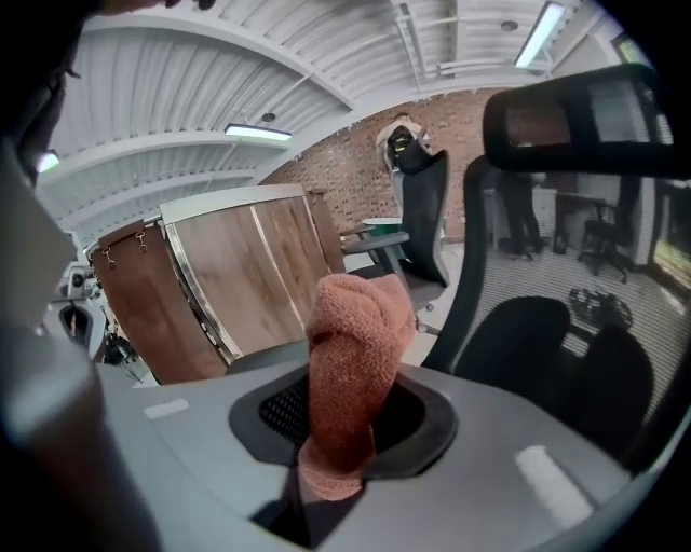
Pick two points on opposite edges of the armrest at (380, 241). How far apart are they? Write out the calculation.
Real span ≈ 22.3 cm
Opposite edges: (342, 250), (408, 236)
Span in pixels = √((408 − 342)² + (250 − 236)²) = 67 px
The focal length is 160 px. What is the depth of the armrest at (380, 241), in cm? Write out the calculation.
Depth = focal length × real span ÷ span in pixels = 160 × 22.3 ÷ 67 = 53.3 cm
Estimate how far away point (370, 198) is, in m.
2.73
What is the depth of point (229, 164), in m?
2.71
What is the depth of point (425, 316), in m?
1.11
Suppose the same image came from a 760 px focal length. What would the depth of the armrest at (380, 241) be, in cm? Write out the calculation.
Depth = focal length × real span ÷ span in pixels = 760 × 22.3 ÷ 67 = 253.0 cm
